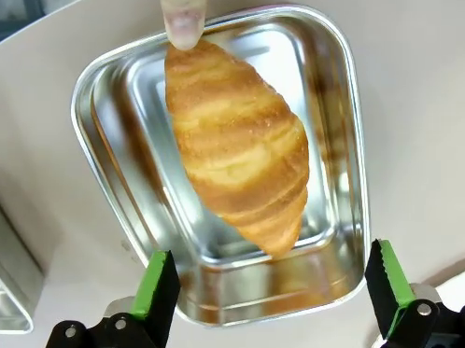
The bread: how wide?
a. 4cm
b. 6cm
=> b
